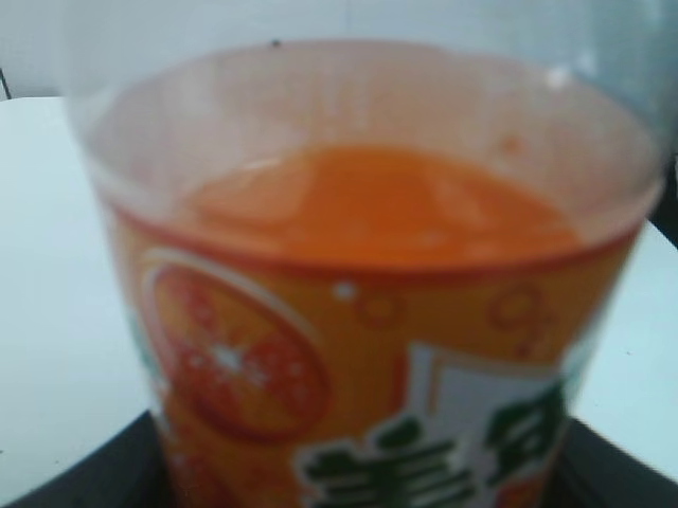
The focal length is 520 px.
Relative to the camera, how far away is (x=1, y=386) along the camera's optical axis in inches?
8.47

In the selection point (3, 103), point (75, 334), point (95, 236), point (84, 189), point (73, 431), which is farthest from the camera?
point (3, 103)

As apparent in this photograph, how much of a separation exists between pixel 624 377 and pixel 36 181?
1.220ft

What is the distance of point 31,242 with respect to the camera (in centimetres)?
30.2

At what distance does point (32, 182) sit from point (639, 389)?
1.242 ft

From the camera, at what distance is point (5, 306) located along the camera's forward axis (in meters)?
0.257

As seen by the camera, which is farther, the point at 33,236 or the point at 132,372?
the point at 33,236

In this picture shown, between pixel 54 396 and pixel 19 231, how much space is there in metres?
0.144

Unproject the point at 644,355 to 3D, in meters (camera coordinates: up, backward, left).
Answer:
(-0.051, -0.227, -0.132)

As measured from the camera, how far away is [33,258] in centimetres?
29.0

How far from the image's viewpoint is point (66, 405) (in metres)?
0.207

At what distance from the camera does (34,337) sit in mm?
239

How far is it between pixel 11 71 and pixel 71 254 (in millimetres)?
346

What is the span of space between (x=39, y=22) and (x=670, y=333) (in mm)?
592

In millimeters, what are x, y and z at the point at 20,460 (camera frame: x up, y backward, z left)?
(-80, -187, 113)

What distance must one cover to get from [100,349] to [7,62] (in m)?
0.436

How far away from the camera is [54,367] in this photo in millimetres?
224

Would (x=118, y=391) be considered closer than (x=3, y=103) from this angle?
Yes

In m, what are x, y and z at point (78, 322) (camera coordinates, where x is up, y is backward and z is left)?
(-0.040, -0.248, 0.122)

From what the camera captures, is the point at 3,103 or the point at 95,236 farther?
the point at 3,103

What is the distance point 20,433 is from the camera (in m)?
0.196

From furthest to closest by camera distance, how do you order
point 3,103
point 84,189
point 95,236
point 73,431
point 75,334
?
point 3,103, point 84,189, point 95,236, point 75,334, point 73,431

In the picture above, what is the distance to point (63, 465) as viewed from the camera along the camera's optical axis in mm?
186
